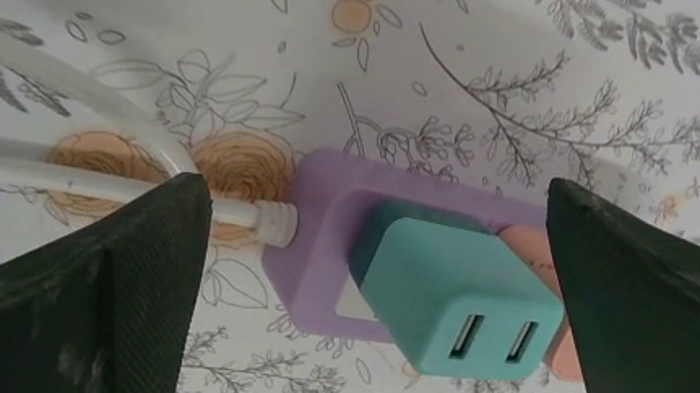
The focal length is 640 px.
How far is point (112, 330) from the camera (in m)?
0.097
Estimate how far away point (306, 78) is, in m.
0.198
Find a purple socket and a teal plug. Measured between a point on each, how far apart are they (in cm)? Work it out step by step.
Purple socket: at (320, 246), depth ≈ 18.2 cm
Teal plug: at (462, 299), depth ≈ 14.7 cm
Gap in the image plane ≈ 3.6 cm
Depth gap = 18.2 - 14.7 = 3.5 cm
Straight-line distance = sqrt(gap in the image plane^2 + depth gap^2) = sqrt(3.6^2 + 3.5^2) = 5.0 cm
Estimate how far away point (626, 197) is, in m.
0.270
